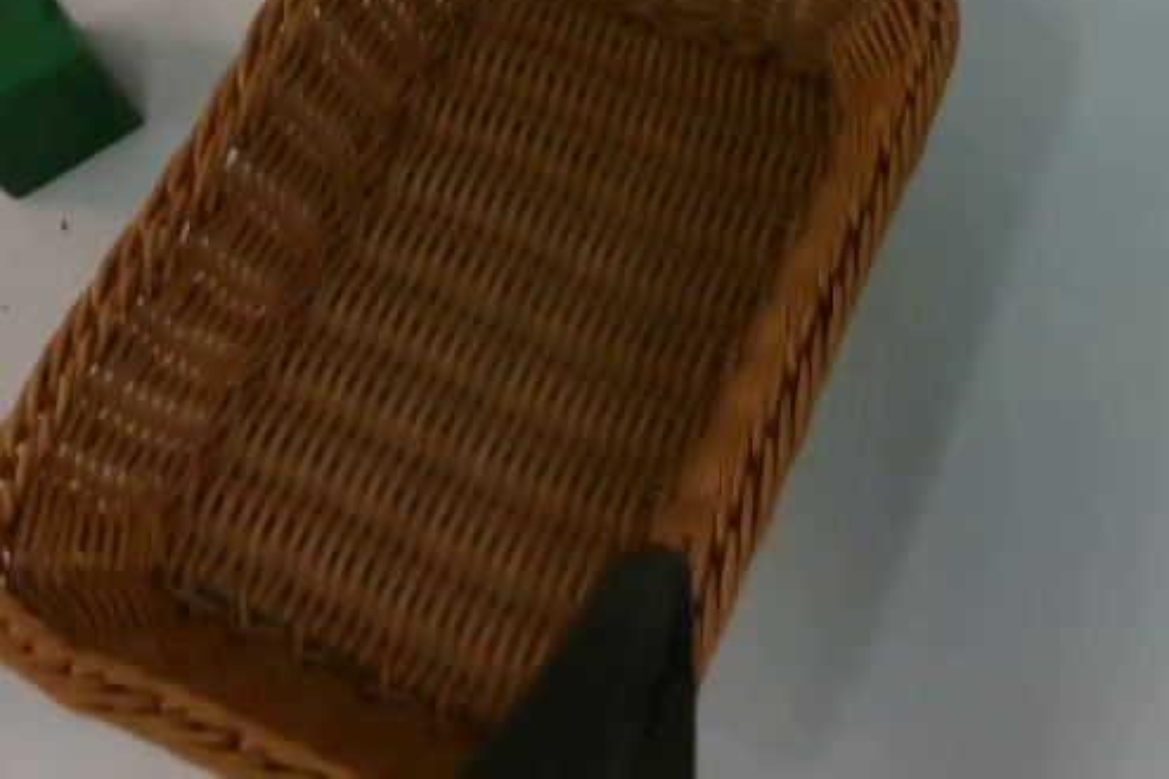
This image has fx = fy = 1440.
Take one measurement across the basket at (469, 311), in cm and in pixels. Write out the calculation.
Real size ~ 19.6 cm
Opposite edges: (158, 185), (795, 447)
Apparent size = sqrt((795 - 158)**2 + (447 - 185)**2) = 689 px
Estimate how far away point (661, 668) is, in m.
0.093
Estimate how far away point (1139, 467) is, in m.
0.451
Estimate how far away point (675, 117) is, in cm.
48.4
